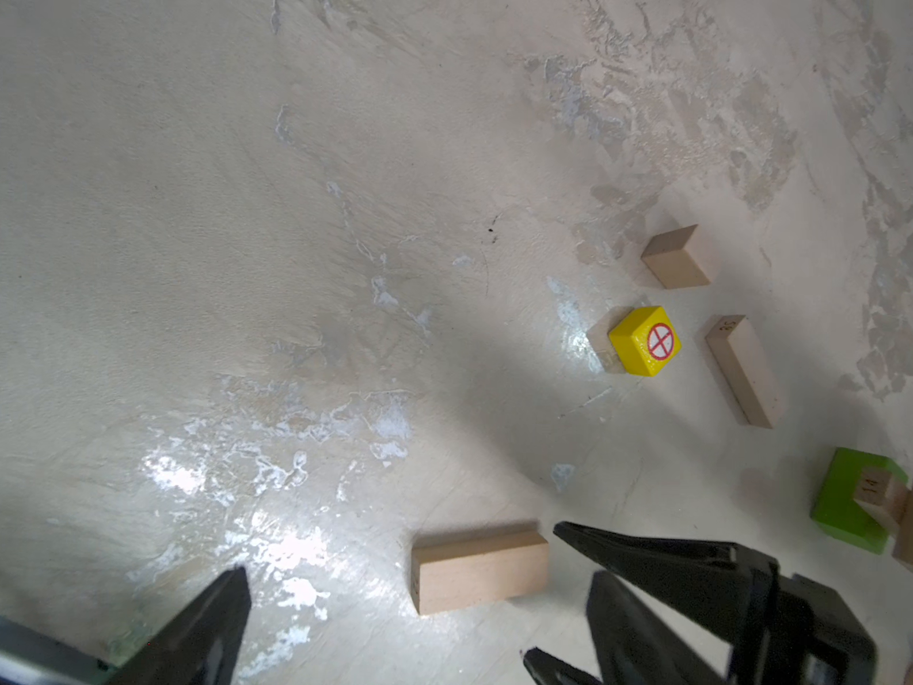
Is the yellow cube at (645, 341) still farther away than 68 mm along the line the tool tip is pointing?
yes
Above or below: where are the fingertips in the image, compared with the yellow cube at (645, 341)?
below
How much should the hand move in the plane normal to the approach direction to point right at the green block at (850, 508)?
right: 321 mm, then down: 149 mm
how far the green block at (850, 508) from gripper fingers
378 mm
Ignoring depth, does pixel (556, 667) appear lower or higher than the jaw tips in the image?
lower
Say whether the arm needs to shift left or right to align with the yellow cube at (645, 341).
right
